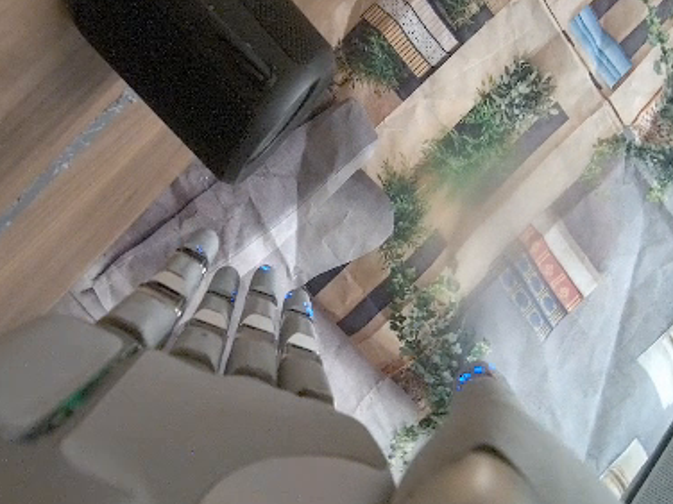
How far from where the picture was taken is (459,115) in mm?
629

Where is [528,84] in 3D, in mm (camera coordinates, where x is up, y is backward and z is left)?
(233, -672, -287)

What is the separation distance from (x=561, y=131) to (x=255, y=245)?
1.638 ft

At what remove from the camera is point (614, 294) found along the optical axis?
69.0 cm

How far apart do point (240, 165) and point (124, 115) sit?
16.1 cm

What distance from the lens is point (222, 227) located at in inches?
20.98

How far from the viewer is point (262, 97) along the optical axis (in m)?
0.167

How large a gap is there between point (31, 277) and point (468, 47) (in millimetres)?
638

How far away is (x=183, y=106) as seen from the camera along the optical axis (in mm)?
177

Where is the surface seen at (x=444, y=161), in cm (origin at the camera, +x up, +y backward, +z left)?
(11.9, -61.5, -15.2)

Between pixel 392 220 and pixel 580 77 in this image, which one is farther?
pixel 580 77

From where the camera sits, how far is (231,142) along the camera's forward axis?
17.6 cm

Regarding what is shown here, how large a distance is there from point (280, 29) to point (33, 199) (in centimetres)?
20.9

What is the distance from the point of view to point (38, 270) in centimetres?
34.6

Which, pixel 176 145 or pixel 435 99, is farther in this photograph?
pixel 435 99

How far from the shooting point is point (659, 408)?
0.704m

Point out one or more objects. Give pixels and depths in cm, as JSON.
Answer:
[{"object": "speaker", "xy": [201, 49], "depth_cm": 16.4}]

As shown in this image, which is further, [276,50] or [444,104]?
[444,104]
